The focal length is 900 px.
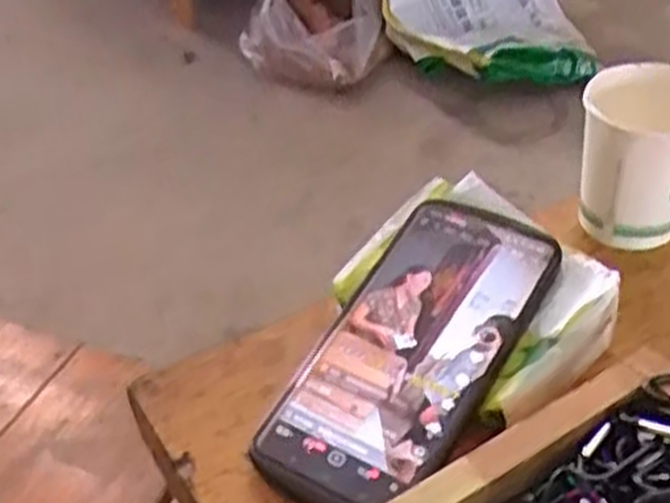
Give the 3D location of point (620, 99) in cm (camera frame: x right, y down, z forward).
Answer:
(15.1, -8.0, 48.2)

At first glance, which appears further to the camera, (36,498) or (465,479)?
(36,498)

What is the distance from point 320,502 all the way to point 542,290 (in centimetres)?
14.8

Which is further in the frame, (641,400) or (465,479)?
(641,400)

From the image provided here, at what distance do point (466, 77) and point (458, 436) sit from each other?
1491 millimetres

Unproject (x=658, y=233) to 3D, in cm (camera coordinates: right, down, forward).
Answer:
(18.1, -1.0, 50.9)

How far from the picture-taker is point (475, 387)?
0.397 meters

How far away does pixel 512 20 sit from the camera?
6.609 feet

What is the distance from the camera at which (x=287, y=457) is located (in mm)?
383

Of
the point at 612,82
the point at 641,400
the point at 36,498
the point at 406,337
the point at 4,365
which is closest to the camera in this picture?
the point at 641,400

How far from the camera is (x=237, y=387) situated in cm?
43.4

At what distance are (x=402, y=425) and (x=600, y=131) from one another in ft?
0.630

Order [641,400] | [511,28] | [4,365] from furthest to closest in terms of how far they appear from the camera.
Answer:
[511,28] → [4,365] → [641,400]

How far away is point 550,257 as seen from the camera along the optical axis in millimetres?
435

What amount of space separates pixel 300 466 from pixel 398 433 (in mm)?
44

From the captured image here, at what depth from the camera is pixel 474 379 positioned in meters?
0.398

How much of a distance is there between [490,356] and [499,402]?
0.022m

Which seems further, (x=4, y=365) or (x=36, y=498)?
(x=4, y=365)

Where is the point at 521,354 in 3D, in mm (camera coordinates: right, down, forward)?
(85, 47, 410)

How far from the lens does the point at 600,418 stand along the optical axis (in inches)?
14.43

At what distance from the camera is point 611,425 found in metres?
0.363

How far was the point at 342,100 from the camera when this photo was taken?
5.773 ft

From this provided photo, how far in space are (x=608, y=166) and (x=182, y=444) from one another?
10.23 inches
